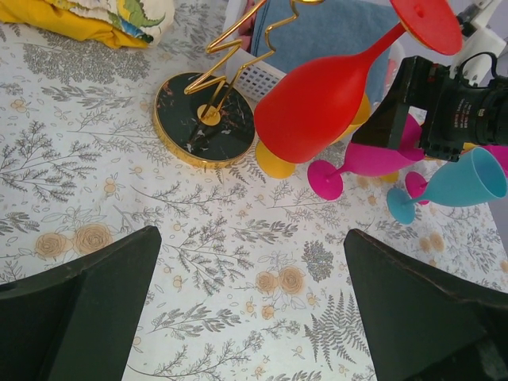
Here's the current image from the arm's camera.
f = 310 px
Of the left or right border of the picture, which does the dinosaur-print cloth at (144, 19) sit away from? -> Right
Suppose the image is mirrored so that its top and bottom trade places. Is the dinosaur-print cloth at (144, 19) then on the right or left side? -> Left
